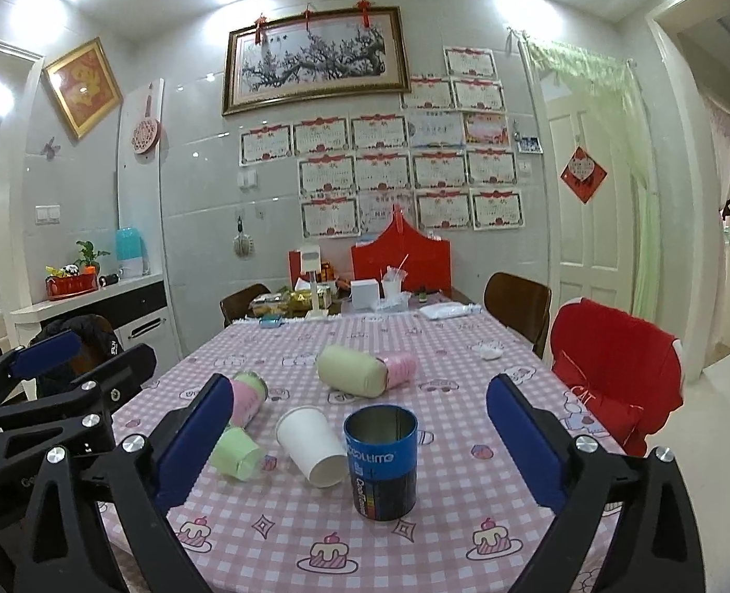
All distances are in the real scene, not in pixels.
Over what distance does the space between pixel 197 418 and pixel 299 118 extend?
1.614 meters

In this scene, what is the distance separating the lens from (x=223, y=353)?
75.6 cm

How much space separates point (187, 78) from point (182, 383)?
5.750ft

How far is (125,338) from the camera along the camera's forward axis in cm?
120.1

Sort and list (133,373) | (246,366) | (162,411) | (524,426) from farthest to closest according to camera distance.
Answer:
(246,366) > (162,411) > (133,373) > (524,426)

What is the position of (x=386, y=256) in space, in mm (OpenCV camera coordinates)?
(89, -164, 1301)

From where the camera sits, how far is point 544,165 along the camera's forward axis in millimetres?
1388

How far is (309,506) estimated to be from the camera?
0.961 ft

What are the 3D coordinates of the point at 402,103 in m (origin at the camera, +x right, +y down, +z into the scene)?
(0.188, -0.938, 1.357)

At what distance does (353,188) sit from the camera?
57.30 inches

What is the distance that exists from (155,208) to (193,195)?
10.41 inches

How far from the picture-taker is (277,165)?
1.440 metres

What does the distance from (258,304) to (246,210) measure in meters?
0.622

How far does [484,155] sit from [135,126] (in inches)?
78.62

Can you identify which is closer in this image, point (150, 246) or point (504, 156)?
point (504, 156)

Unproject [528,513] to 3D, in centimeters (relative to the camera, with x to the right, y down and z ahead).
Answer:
(16.8, 22.4, 24.2)

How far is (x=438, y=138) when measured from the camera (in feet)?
4.554

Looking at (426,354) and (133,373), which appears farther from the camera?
(426,354)

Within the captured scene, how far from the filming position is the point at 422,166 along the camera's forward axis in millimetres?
1422

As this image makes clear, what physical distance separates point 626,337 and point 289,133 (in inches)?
61.52

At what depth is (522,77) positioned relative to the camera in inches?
50.55

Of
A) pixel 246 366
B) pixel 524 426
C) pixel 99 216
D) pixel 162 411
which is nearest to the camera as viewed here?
pixel 524 426

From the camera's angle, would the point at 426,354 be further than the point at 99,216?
No
